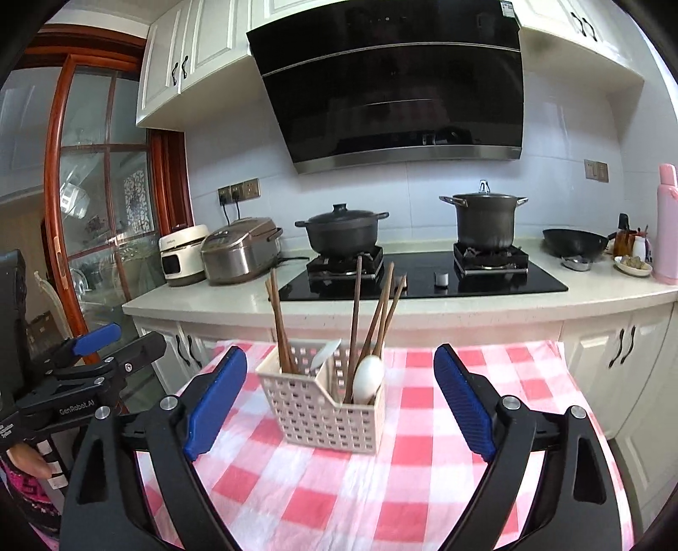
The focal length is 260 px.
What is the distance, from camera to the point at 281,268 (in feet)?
3.432

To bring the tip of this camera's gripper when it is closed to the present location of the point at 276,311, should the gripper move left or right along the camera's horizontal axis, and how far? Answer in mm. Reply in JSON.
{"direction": "left", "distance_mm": 91}

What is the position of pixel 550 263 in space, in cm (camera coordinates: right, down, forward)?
(70.2, -5.5, 66.7)

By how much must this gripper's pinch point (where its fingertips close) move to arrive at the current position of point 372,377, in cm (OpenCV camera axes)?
(3.7, 7.8, 16.3)

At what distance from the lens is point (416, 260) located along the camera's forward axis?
2.894 feet

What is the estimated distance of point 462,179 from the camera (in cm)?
92.5

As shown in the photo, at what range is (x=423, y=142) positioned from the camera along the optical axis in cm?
81.7

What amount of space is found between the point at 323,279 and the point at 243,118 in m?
0.952

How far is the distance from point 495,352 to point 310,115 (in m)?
0.928

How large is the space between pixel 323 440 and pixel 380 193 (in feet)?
3.100

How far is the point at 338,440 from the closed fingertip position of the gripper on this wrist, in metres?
0.252

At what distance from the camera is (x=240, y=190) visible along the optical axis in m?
1.180

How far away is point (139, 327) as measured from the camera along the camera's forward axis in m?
0.875

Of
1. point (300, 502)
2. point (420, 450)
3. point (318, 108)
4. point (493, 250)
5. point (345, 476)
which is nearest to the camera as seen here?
point (300, 502)

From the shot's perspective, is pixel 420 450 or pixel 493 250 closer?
pixel 420 450

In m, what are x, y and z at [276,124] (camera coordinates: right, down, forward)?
(-0.299, -0.723, 1.034)

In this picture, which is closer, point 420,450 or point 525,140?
point 420,450

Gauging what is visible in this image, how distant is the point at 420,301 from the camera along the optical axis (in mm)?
568

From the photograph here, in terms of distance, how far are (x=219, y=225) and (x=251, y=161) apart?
39.2 centimetres

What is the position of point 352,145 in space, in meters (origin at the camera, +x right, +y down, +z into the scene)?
(0.045, -0.498, 0.878)

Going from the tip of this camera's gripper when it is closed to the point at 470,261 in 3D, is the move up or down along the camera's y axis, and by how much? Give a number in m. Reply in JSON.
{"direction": "up", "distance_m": 0.089}

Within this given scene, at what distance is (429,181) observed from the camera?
96.6 cm

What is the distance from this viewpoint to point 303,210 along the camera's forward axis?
114.2 centimetres

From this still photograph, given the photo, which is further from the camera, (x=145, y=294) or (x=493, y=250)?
(x=145, y=294)

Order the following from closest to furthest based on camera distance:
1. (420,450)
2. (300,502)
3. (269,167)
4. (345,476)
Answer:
(300,502) → (345,476) → (420,450) → (269,167)

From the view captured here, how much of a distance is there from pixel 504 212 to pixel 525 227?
0.450m

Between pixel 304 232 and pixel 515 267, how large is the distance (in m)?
0.877
